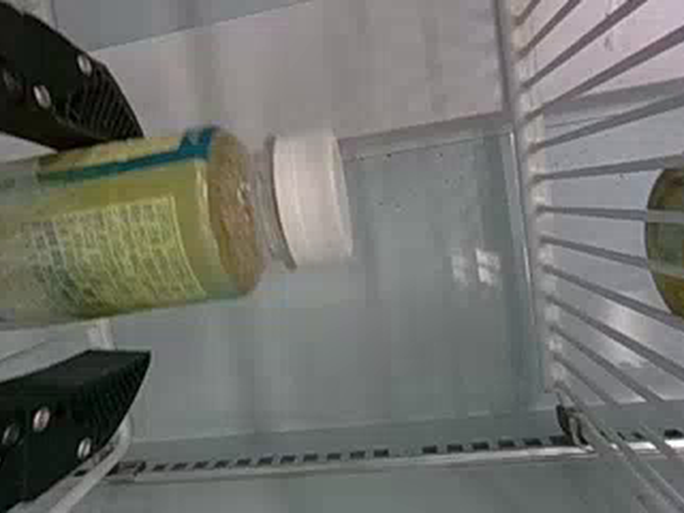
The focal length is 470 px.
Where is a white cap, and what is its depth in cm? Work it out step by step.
Position in the image: (308, 167)
Endpoints: (301, 133), (322, 262)
Size in the image = √((322 - 301)² + (262 - 133)²) = 131 px
Real size ≈ 3.8 cm
Distance from the camera = focal length × real size / size in the image = 470 × 3.8 / 131 = 13.6 cm
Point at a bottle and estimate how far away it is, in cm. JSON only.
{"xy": [125, 227], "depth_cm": 12.7}
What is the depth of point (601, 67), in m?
0.252
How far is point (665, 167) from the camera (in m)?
0.141
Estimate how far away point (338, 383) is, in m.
0.312
